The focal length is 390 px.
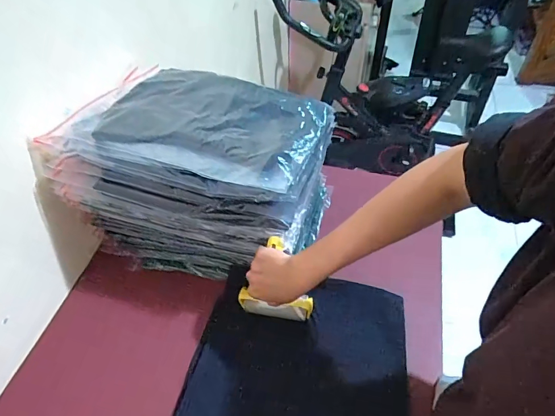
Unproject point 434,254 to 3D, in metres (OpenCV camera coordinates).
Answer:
(0.257, 0.077, 0.640)

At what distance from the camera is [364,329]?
24.51 inches

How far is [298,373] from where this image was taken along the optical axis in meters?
0.59

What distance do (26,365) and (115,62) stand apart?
1.51 meters

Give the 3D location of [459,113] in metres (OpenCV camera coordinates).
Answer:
(1.061, -0.553, 2.276)

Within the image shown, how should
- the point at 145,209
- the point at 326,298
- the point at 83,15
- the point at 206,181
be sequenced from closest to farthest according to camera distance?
the point at 206,181 → the point at 145,209 → the point at 326,298 → the point at 83,15

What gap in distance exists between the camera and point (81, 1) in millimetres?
1574

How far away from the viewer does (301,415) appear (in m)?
0.56

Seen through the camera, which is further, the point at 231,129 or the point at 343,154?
the point at 343,154

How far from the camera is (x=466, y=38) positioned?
1.42 m

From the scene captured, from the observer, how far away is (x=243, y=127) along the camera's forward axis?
1.993ft

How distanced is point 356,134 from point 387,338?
4.332 ft

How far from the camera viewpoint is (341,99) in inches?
66.08

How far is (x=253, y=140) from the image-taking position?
57.7 cm

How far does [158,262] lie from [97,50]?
139.1cm

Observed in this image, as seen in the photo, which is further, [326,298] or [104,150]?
[326,298]

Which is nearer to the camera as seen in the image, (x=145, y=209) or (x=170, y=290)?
(x=145, y=209)

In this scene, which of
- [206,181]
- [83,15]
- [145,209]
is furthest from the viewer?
[83,15]

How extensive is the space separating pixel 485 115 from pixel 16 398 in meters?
2.64

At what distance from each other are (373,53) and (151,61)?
1.33 m

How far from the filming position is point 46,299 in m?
1.22

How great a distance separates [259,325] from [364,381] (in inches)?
7.08

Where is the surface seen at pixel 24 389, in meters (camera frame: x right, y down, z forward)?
(-0.402, 0.287, 0.618)
